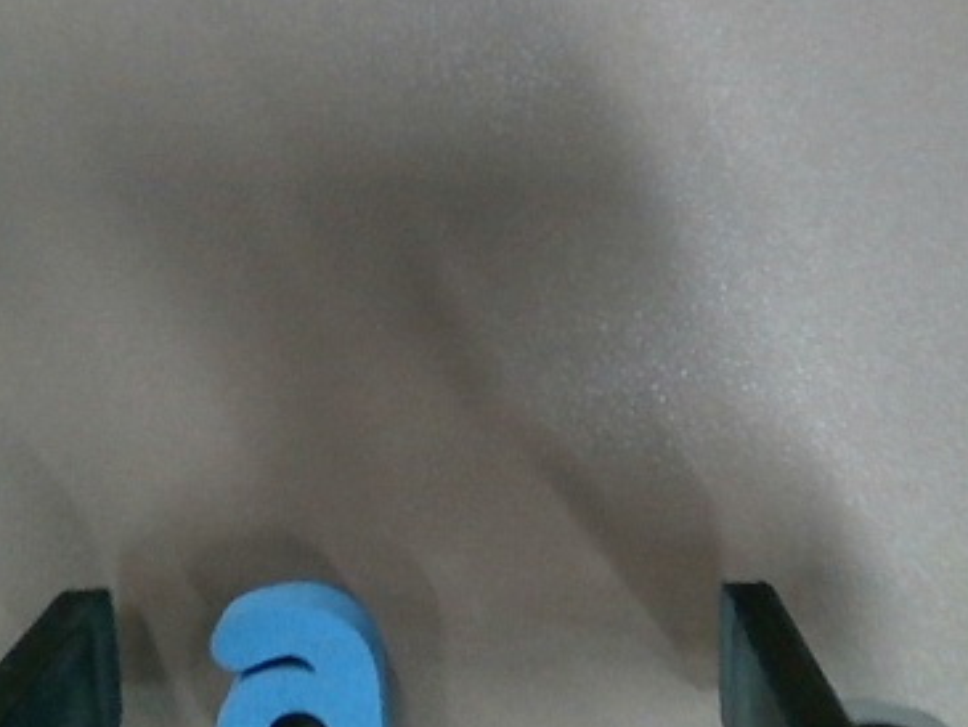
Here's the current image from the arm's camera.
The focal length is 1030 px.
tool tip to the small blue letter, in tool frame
left: 16 mm, down: 10 mm, back: 17 mm
